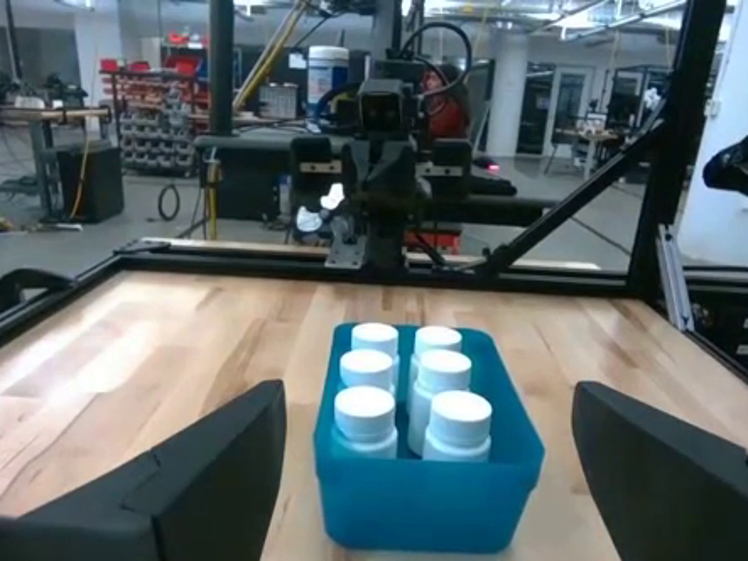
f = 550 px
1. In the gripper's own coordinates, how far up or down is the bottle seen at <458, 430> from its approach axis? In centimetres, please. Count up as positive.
-11.8
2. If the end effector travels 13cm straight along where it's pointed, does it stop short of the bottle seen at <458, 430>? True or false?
true
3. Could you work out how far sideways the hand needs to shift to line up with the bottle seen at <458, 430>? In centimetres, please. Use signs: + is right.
3.3
